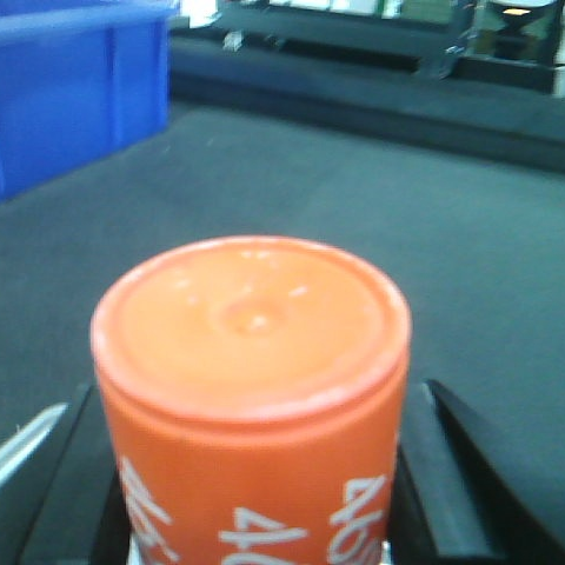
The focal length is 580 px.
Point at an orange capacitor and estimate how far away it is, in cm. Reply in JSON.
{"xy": [253, 390], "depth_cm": 6.6}
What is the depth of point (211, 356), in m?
0.072
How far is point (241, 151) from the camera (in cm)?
77.9
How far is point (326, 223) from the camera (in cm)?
60.3
